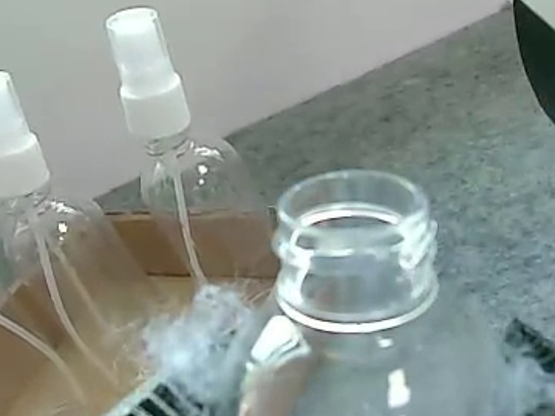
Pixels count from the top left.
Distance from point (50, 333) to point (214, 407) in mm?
261
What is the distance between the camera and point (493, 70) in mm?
411
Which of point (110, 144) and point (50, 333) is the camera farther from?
point (110, 144)
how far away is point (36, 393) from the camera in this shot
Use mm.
330
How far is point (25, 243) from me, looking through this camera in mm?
267
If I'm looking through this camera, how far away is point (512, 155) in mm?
342
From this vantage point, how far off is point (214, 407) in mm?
107
